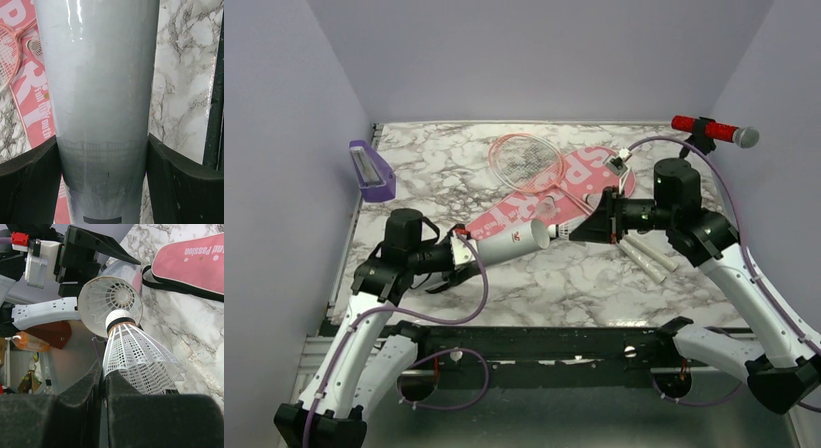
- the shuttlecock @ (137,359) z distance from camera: 0.120 m
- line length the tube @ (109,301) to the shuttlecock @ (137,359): 0.093 m
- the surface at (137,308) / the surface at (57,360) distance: 0.747 m
